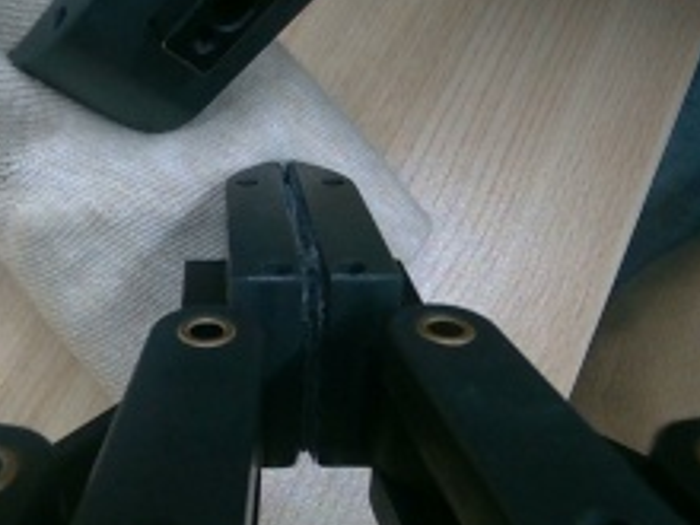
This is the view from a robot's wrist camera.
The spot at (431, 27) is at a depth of 15 centimetres.
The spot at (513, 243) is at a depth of 15 centimetres.
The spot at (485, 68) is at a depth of 15 centimetres.
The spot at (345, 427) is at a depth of 8 centimetres.
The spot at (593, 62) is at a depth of 16 centimetres.
